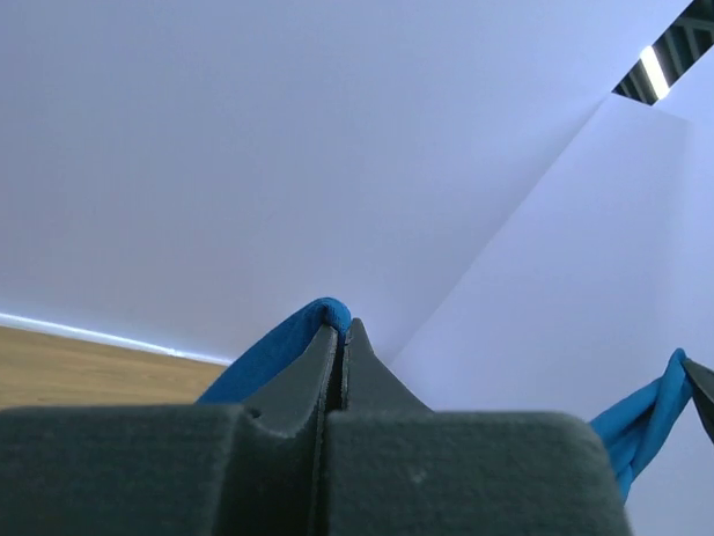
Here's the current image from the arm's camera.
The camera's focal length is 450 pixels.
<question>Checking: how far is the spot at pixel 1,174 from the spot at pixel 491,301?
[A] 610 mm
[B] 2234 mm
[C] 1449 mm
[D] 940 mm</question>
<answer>[D] 940 mm</answer>
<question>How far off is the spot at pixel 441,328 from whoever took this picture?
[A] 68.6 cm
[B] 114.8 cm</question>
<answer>[B] 114.8 cm</answer>
